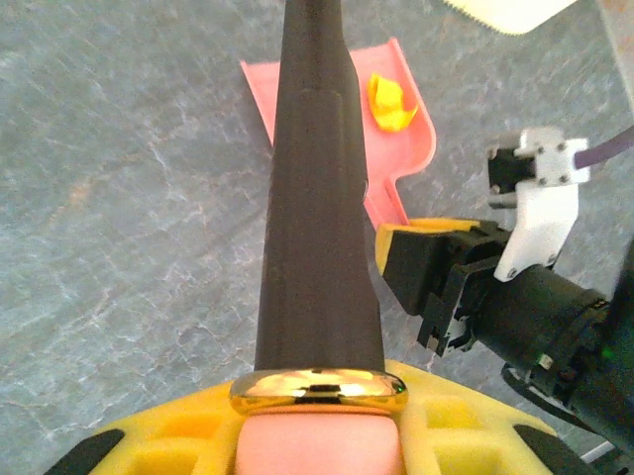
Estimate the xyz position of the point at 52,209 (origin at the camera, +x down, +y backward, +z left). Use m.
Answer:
(-0.021, -0.272, 0.183)

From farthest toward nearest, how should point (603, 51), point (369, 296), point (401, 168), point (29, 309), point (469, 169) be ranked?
point (603, 51), point (469, 169), point (401, 168), point (29, 309), point (369, 296)

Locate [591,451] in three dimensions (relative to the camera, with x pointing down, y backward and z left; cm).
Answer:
(20.6, -37.3, -27.0)

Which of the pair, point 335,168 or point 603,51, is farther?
point 603,51

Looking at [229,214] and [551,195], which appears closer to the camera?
[551,195]

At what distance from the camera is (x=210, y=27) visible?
1.030 ft

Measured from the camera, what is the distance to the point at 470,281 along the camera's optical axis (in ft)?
0.664

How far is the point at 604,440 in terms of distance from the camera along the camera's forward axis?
378mm

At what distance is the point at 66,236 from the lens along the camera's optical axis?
0.895 ft

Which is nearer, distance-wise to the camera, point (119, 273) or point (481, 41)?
point (119, 273)

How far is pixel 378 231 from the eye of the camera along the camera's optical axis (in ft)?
0.934

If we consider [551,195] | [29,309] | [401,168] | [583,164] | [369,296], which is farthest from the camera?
[401,168]

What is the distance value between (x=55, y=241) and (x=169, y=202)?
0.267 ft

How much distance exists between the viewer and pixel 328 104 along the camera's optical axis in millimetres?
91

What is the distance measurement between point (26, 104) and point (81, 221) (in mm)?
91

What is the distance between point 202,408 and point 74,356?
252 mm

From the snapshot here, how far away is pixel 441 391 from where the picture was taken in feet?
0.234

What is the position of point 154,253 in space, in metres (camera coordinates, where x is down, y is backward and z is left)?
(0.011, -0.287, 0.117)

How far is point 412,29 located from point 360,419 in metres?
0.391

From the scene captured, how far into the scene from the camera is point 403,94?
34.2 centimetres

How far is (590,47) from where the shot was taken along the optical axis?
0.424 metres

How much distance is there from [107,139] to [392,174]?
0.218 m

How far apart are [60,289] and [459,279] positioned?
0.260m
